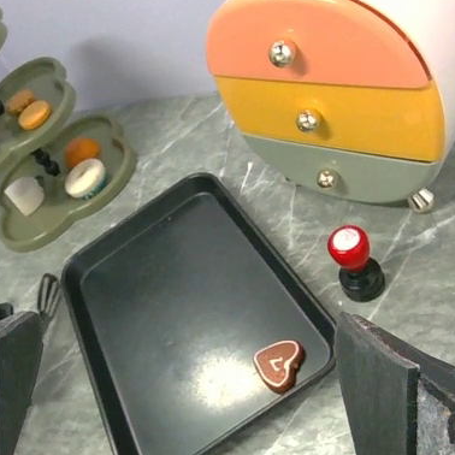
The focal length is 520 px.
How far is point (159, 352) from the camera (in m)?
0.57
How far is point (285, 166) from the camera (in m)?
0.56
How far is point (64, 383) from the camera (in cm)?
60.1
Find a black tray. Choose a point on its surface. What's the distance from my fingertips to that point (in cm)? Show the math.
Where the fingertips would meet: pixel (186, 327), depth ≈ 14.9 cm
Black tray: pixel (184, 293), depth ≈ 60.2 cm
Forward = object depth − fingertip depth = 60.2 − 14.9 = 45.3 cm
Right of the fingertips ≈ -2.0 cm
Down from the fingertips ≈ 1.8 cm
Straight-line distance = √(forward² + right² + down²) = √(45.3² + (-2.0)² + 1.8²) = 45.4 cm
